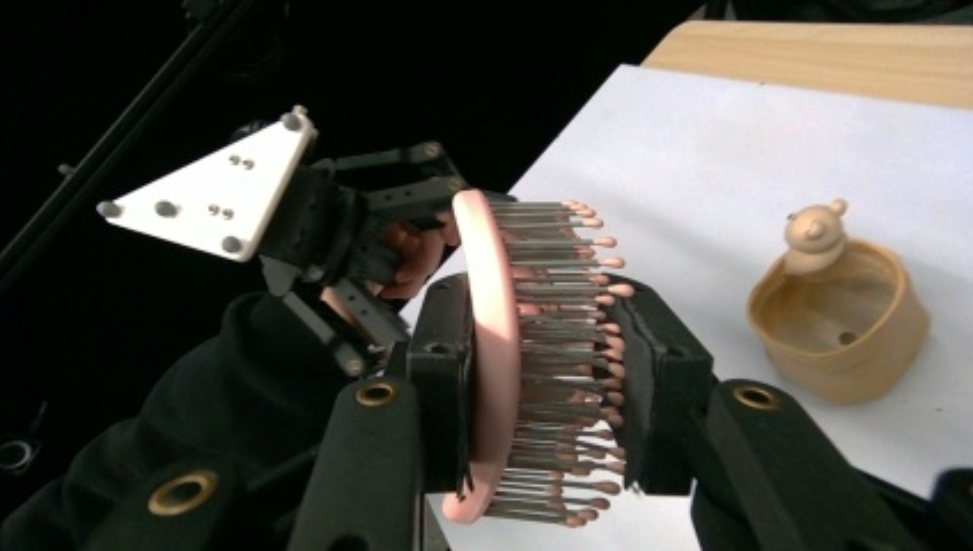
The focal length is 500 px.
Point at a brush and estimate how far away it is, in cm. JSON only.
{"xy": [549, 398], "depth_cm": 9.1}
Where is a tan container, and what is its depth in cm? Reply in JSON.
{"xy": [838, 317], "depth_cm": 31.1}
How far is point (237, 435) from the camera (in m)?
0.331
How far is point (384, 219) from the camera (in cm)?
24.8
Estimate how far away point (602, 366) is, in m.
0.091
